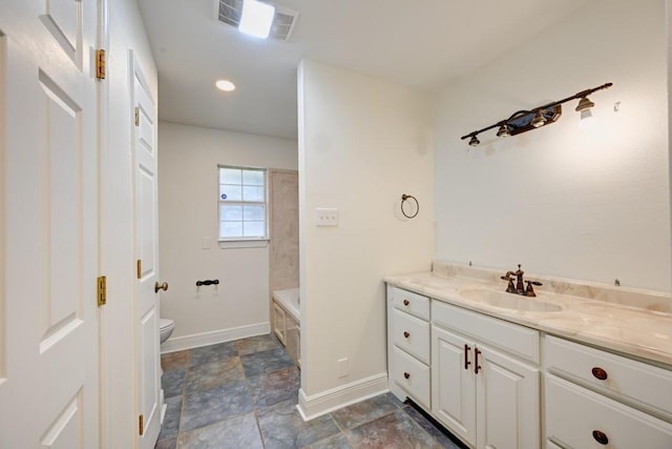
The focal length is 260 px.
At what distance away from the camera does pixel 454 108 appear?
7.16 ft

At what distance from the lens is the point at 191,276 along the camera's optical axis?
2875mm

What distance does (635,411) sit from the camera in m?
0.88

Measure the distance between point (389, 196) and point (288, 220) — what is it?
5.33 feet

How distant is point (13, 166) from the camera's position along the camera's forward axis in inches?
21.4

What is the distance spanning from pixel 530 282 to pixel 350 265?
1146 mm

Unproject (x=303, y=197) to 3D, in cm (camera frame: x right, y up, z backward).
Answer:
(-22, 19, -179)

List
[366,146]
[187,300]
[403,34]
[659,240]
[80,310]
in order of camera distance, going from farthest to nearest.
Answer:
[187,300] → [366,146] → [403,34] → [659,240] → [80,310]

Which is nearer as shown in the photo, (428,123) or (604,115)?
(604,115)

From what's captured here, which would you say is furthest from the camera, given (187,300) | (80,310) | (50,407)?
(187,300)

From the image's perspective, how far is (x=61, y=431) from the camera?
688 mm

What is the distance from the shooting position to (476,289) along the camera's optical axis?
1.74 meters

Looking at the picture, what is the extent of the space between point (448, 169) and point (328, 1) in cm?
148

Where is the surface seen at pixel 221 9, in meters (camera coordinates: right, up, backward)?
(-0.61, 1.13, -1.39)

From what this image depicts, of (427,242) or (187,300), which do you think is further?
(187,300)

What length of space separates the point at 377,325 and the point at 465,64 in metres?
2.07

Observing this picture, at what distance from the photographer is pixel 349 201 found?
194 centimetres

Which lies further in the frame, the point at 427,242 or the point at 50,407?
the point at 427,242

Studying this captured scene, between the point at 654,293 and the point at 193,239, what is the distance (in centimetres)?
349

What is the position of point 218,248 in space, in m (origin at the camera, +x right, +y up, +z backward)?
(-1.34, -0.28, -3.02)

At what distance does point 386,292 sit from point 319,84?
63.9 inches

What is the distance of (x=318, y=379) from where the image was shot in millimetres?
1824

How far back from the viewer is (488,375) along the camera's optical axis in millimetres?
1328
